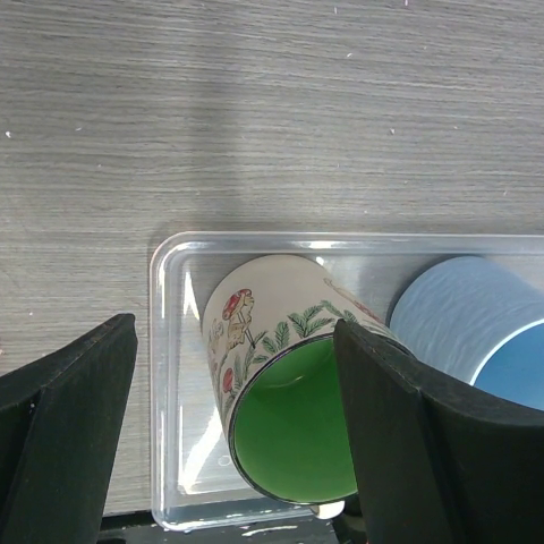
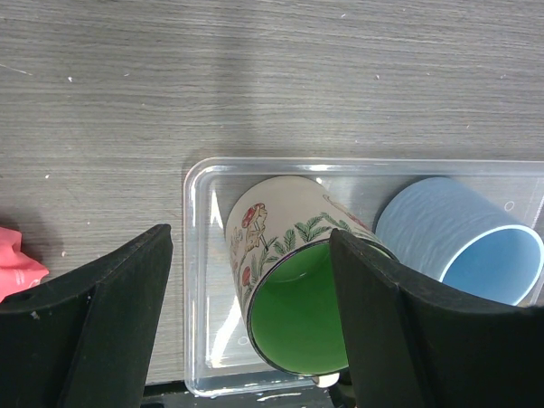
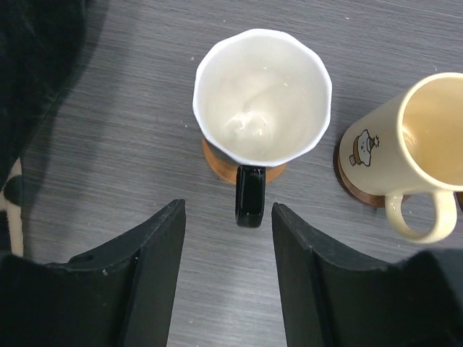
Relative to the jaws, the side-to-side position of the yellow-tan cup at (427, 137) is 17.5 centimetres right.
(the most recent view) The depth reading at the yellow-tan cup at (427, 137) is 24.9 centimetres.
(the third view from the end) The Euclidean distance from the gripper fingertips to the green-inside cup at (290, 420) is 15.5 centimetres.
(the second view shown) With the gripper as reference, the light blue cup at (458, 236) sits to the right.
